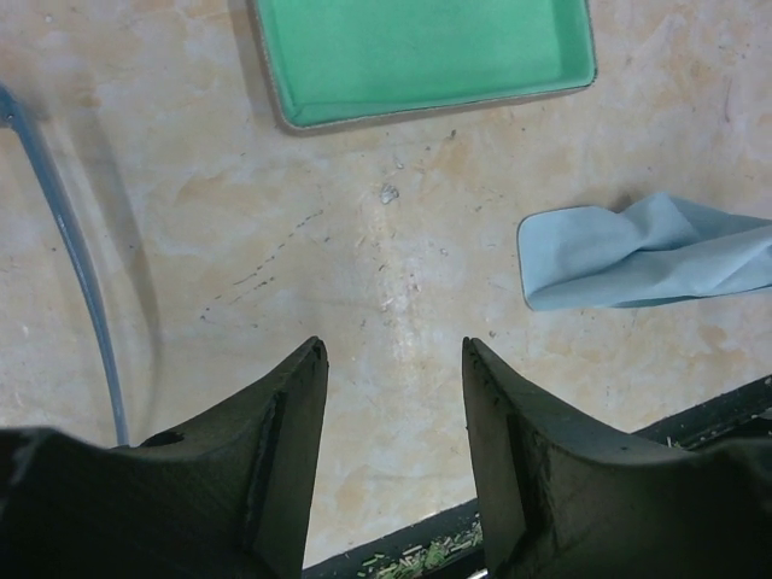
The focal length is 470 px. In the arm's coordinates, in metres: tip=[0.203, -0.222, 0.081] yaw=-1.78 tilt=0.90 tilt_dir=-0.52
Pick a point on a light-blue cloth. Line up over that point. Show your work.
Light-blue cloth: at (647, 247)
Going straight down, the gripper lands at: (341, 328)
Offset right in the picture ≈ 0.168 m
Offset up in the picture ≈ 0.039 m
Picture right, in the arm's axes = (cos(yaw), sin(yaw)) = (cos(-1.78), sin(-1.78)) = (-0.208, -0.978)
Picture up, in the arm's axes = (-sin(yaw), cos(yaw)) = (0.978, -0.208)
Move = offset right * picture right + offset up * picture up = 0.168 * (-0.208, -0.978) + 0.039 * (0.978, -0.208) = (0.003, -0.172) m
Target = tip + move = (0.203, -0.222) + (0.003, -0.172) = (0.206, -0.394) m
Distance to move = sqrt(0.003^2 + (-0.172)^2) = 0.172 m
Lined up already (within 0.02 m)? 0.172 >= 0.02, so no
